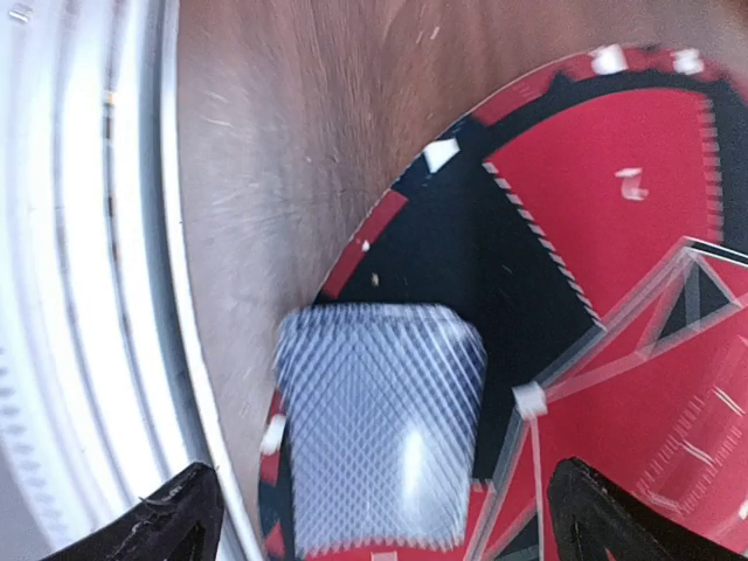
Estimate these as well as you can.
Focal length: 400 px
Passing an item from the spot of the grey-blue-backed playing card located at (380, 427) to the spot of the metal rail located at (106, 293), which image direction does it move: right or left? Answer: Left.
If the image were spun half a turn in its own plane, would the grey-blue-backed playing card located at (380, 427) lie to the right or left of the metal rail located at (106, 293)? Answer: Left.
